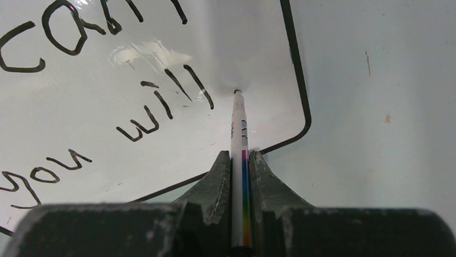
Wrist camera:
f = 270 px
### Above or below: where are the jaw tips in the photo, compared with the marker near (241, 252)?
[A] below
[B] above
B

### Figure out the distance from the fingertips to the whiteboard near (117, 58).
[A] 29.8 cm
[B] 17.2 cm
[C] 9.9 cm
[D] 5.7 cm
C

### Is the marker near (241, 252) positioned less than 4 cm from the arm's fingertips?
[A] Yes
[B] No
B

